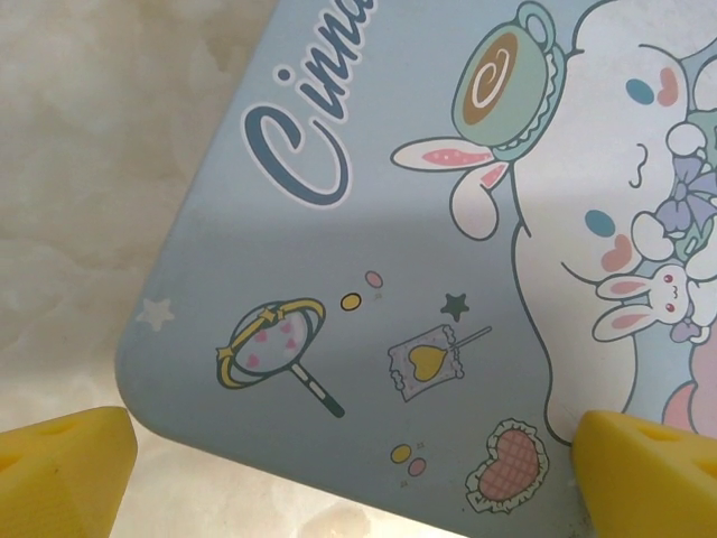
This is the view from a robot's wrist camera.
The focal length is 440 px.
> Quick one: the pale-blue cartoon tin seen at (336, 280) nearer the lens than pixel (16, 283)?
Yes
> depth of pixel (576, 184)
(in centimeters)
9.6 centimeters
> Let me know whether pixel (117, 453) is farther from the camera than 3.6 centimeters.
Yes
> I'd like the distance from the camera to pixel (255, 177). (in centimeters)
8.7 centimeters
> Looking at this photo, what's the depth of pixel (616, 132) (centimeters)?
10.0 centimeters
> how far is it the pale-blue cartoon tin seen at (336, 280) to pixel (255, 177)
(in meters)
0.026 meters
